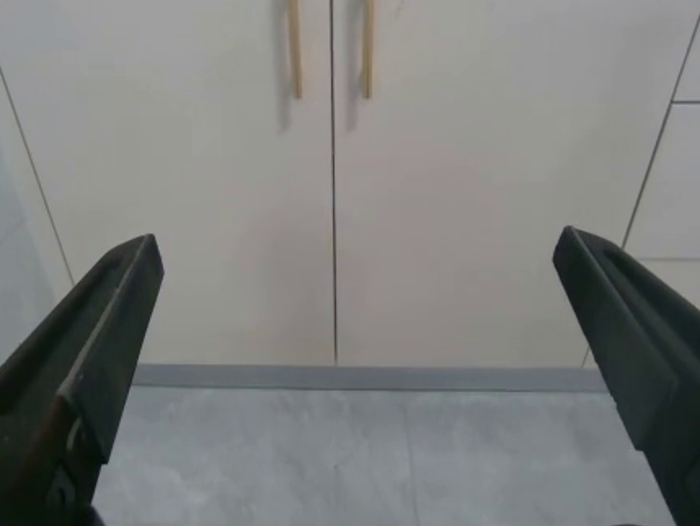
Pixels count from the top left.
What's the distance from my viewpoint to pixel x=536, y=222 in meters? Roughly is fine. Approx. 0.76 m
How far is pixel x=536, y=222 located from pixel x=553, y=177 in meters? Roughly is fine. Approx. 0.07 m
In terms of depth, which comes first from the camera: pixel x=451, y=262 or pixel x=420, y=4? Pixel x=420, y=4
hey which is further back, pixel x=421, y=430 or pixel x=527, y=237 Pixel x=421, y=430
